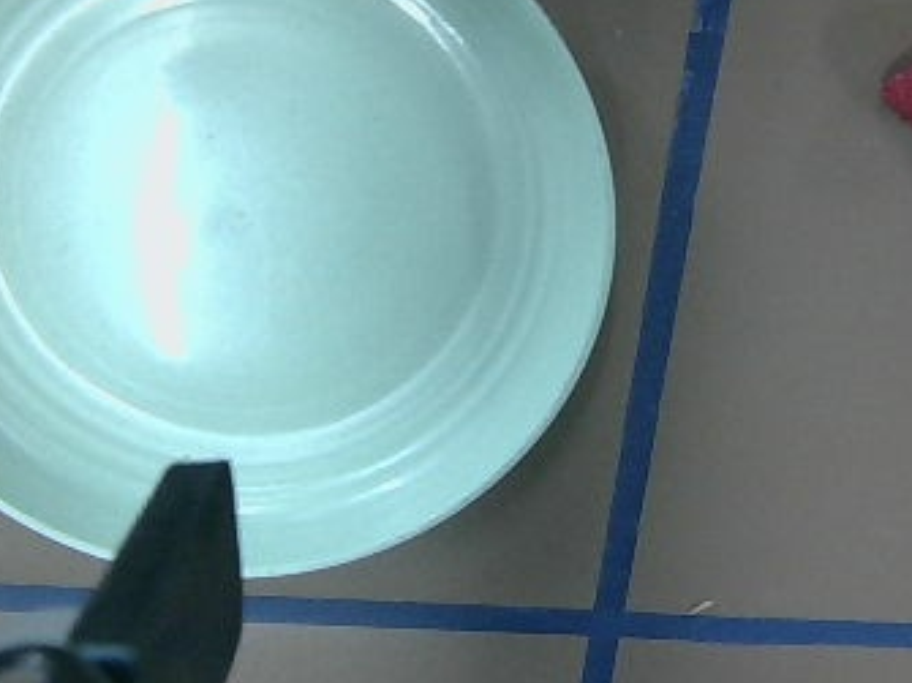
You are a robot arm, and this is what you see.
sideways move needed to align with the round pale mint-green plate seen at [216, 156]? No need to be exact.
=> 0.10 metres left, roughly.
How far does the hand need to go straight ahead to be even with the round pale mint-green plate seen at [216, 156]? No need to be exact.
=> 0.18 metres along the approach axis.
